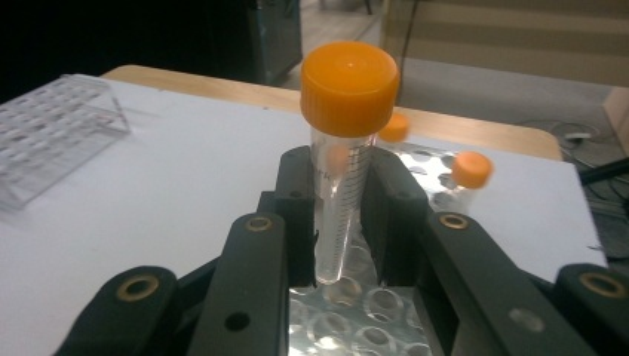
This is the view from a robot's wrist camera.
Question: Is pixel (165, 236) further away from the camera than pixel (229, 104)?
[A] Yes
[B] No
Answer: [B]

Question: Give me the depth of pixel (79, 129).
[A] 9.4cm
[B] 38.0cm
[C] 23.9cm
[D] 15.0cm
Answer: [B]

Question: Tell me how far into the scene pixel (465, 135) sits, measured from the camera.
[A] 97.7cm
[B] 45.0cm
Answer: [B]

